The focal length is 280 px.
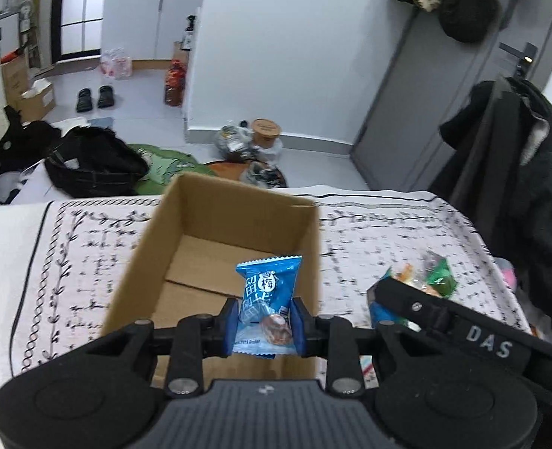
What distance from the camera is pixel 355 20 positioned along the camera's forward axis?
992 millimetres

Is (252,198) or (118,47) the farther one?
(118,47)

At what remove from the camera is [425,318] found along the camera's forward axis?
94 mm

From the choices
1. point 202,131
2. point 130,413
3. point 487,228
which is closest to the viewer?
point 130,413

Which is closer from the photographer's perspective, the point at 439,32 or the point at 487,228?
the point at 487,228

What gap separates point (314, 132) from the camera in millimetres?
1456

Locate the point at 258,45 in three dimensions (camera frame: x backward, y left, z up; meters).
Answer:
(-1.040, 0.070, 0.788)

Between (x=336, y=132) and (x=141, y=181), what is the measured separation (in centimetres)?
104.5

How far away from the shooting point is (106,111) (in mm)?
1328

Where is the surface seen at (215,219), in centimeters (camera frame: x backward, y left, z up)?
(-31.7, 6.9, 0.7)

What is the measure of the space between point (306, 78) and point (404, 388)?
1.37 meters

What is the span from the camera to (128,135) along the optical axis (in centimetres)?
121.2

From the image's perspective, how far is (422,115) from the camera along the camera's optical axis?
41.52 inches

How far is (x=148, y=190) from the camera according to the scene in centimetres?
99.7

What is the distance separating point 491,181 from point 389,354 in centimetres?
50.5

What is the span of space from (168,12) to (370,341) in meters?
2.42

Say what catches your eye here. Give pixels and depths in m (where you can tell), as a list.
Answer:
- blue plum candy packet [267, 295]: 0.143 m
- jar [266, 132]: 1.205 m
- white black-patterned cloth [80, 250]: 0.282 m
- dark coat [522, 167]

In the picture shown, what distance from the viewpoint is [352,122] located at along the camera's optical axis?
4.724ft
